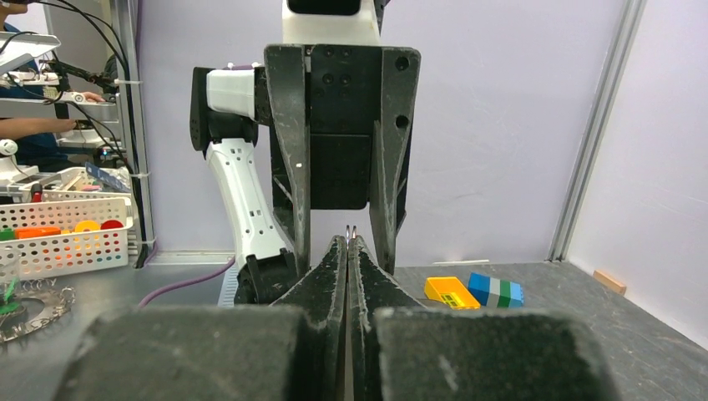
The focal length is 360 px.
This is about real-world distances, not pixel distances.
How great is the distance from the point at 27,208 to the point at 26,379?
443 mm

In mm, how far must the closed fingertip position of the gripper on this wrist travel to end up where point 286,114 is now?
81

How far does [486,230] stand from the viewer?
917 mm

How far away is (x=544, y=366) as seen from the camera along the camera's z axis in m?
0.03

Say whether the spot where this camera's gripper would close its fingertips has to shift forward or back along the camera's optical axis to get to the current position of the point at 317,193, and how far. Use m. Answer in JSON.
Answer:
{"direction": "forward", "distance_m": 0.081}

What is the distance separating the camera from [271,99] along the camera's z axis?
19.1 cm

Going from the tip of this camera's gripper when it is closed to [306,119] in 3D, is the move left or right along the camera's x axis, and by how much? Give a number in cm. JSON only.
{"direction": "left", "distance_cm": 2.3}

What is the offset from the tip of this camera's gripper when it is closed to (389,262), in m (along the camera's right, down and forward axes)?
(0.019, 0.011, 0.015)

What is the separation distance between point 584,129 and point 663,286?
0.38 m

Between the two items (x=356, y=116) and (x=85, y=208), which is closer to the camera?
(x=356, y=116)

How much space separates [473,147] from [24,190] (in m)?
1.03

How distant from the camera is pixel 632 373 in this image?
1.808 feet

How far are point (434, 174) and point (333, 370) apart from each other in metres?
0.81

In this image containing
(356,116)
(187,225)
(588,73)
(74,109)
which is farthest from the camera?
(588,73)

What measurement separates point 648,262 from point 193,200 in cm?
96.4

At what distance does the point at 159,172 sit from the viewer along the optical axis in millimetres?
724

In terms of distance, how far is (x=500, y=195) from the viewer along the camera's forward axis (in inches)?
35.03

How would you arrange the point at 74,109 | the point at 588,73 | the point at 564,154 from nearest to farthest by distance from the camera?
the point at 74,109
the point at 588,73
the point at 564,154

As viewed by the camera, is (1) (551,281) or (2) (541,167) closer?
(1) (551,281)

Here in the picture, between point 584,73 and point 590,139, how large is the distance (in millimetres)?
155

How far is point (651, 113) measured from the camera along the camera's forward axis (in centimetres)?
74.8

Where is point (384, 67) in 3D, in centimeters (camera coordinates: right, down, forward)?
(1.7, -7.2, 19.4)

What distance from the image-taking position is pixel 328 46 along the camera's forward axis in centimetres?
19.6

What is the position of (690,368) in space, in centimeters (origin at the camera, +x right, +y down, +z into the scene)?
(54.1, 26.6, 57.6)

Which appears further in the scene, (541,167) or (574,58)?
(541,167)

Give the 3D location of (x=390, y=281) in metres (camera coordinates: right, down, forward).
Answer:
(0.010, 0.021, 0.096)

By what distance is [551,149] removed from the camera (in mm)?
872
